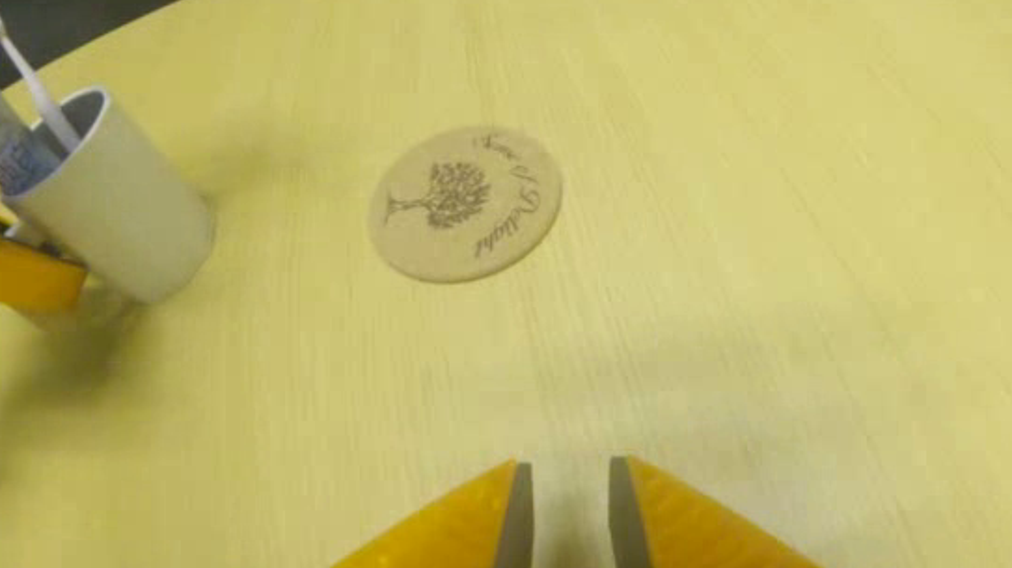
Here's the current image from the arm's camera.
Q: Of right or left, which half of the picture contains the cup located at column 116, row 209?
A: left
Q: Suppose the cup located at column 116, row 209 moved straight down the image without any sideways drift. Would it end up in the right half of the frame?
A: no
